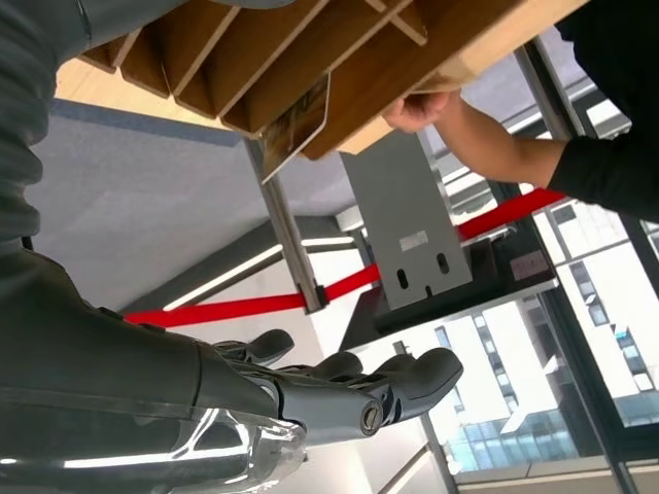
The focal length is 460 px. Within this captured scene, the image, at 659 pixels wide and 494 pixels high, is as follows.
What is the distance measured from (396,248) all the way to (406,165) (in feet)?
0.651

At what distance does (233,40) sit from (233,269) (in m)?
3.271

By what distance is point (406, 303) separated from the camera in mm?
1024

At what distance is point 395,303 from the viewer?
3.401ft

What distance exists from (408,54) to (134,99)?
0.266 metres

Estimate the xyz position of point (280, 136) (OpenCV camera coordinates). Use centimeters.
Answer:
(-2.6, -5.8, 24.1)

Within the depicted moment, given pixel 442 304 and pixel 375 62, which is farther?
pixel 442 304

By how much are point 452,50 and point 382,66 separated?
4.1cm

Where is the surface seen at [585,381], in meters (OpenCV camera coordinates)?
(1.689, 0.887, 2.964)

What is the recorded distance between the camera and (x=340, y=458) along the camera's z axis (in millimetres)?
3000

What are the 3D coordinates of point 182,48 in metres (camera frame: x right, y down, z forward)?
(-0.069, -0.094, 0.217)

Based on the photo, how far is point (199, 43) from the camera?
0.676 feet

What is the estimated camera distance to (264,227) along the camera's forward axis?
3297mm

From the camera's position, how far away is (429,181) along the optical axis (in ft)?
3.415

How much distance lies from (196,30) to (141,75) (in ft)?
0.123

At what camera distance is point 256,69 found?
0.712 ft

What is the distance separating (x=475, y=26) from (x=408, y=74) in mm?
38

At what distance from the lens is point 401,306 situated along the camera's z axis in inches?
40.49

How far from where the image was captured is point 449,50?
0.204m

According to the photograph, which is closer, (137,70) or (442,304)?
(137,70)
